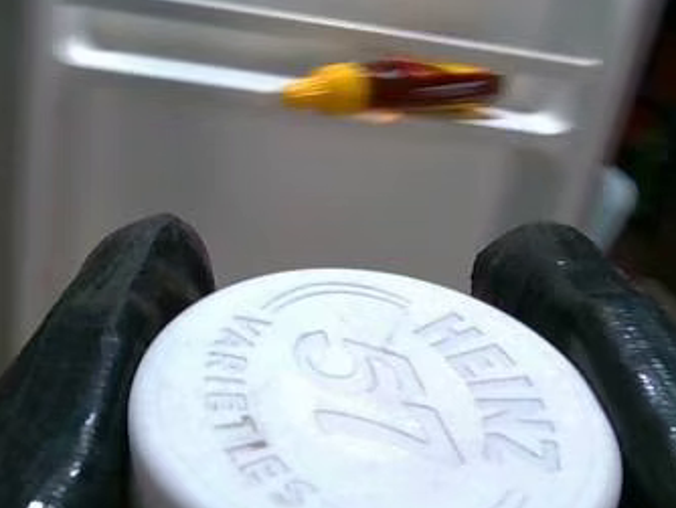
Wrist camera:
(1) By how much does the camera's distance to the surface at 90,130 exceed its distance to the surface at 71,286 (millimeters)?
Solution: 440 millimeters
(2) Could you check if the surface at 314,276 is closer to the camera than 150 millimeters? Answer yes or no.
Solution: yes
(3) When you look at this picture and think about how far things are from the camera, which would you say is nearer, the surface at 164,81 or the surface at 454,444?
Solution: the surface at 454,444
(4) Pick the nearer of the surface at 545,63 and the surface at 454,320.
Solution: the surface at 454,320
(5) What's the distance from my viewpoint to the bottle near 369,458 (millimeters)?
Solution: 61 millimeters
